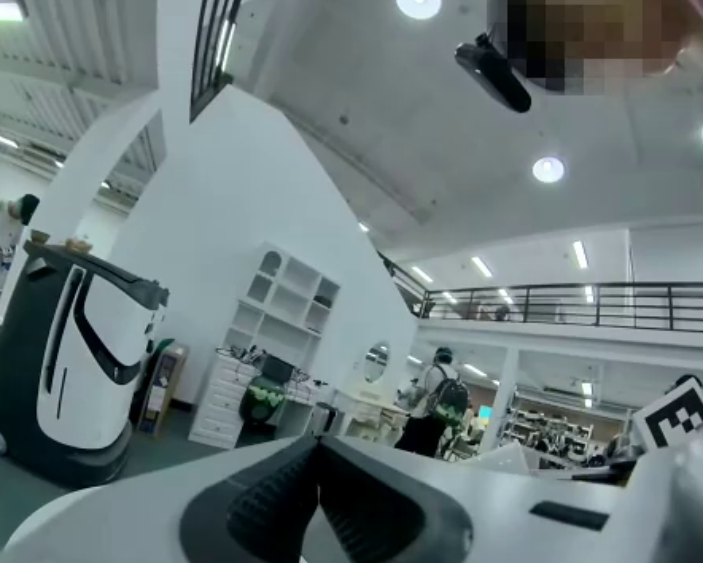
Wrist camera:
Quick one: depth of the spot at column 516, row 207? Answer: Depth: 5.49 m.
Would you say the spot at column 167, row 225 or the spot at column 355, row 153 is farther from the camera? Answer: It's the spot at column 355, row 153.
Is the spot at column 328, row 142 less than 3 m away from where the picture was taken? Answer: no
